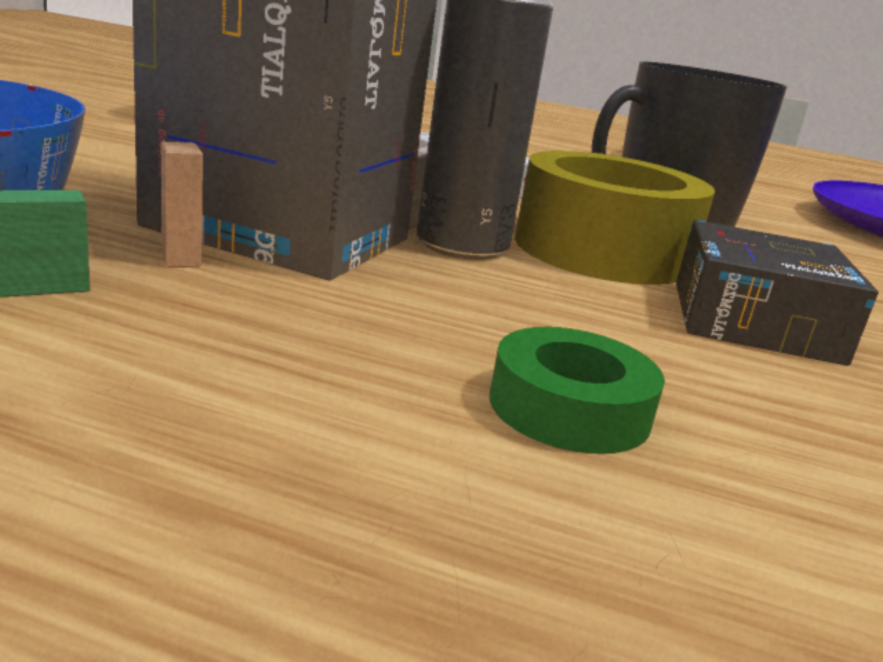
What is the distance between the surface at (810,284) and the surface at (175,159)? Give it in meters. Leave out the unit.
0.281
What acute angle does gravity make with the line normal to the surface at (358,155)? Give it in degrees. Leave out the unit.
90
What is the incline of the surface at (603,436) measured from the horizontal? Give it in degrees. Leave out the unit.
90
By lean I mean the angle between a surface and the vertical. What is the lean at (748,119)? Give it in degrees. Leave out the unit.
1
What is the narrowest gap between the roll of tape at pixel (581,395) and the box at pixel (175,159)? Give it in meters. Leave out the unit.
0.153
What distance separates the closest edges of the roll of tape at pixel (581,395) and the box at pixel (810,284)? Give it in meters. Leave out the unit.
0.081
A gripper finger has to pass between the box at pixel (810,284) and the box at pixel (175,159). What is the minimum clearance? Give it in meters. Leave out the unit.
0.226
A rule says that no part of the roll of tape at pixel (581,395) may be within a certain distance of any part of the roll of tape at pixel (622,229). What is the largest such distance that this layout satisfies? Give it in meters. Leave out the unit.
0.125
